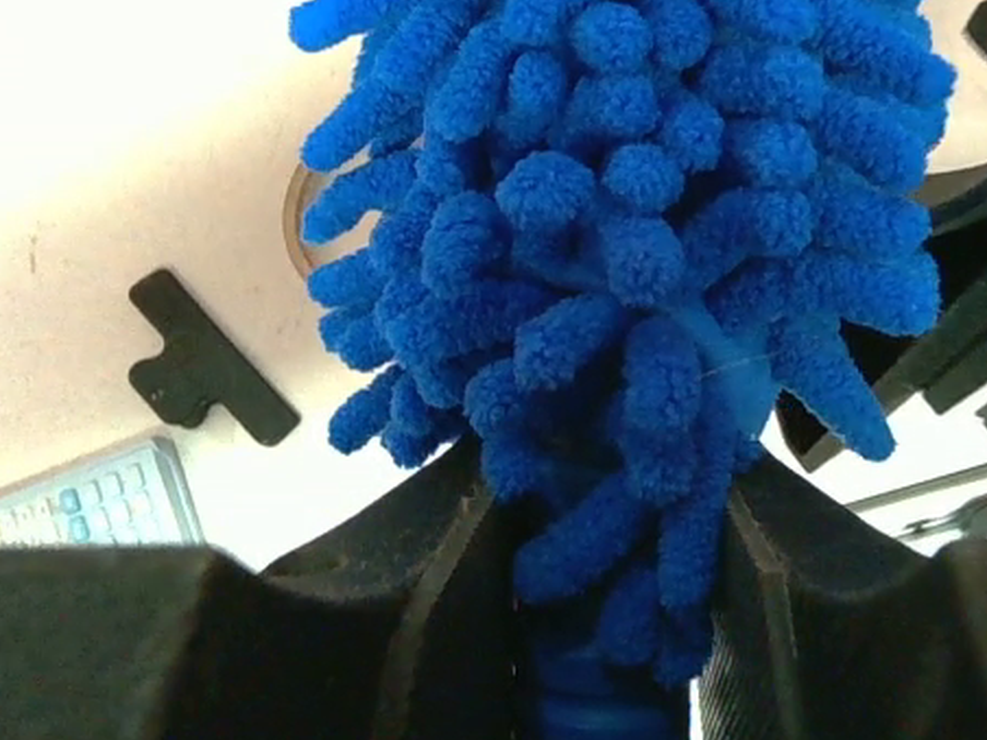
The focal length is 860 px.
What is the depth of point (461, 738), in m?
0.072
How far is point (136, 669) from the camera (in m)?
0.031
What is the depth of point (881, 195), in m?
0.109
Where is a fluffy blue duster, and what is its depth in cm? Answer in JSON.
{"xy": [640, 118], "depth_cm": 10.1}
